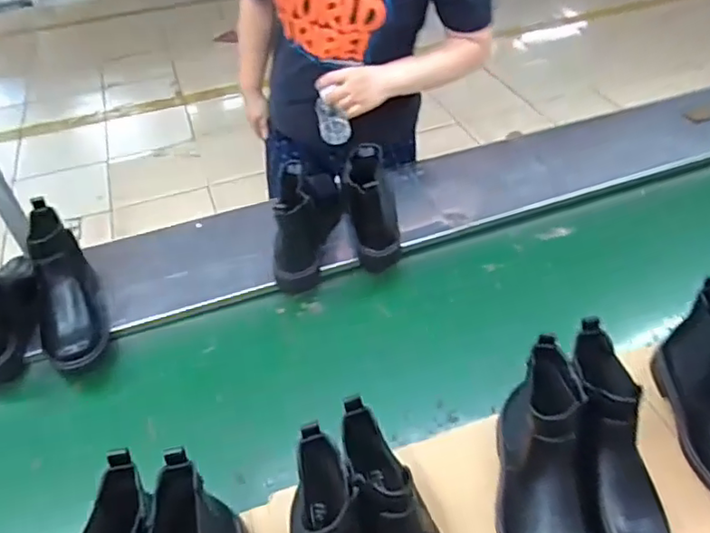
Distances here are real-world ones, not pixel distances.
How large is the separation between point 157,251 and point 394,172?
1.585 feet

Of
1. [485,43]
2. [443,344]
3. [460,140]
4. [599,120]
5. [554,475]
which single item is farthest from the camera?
[460,140]

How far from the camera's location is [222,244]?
1.101 meters

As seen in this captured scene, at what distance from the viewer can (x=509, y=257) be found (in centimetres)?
102.0

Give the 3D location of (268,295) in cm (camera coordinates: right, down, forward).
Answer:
(-14.9, 4.8, 101.6)

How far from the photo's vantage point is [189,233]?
1.115 meters

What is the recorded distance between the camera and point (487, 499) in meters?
0.732

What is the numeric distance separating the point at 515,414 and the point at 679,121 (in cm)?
92.2

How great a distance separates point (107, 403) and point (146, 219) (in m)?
1.960

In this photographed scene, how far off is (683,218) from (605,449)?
55.2 cm

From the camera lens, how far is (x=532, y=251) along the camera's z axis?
1037 millimetres

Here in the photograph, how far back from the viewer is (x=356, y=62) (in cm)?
111.2

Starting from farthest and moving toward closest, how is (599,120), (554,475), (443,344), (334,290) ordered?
1. (599,120)
2. (334,290)
3. (443,344)
4. (554,475)

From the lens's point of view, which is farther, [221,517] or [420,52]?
[420,52]

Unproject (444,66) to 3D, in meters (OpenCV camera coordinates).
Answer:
(0.177, -0.397, 1.123)

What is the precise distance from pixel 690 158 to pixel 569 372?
0.731 metres

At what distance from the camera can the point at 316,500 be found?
26.79 inches

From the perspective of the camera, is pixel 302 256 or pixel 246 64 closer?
pixel 302 256

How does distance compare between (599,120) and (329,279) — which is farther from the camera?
(599,120)

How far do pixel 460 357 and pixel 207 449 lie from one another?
38.0 cm

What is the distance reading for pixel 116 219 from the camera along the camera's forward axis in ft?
8.766

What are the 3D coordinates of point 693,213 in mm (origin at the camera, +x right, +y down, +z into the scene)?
(607, -95, 1006)

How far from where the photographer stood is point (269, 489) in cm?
79.8
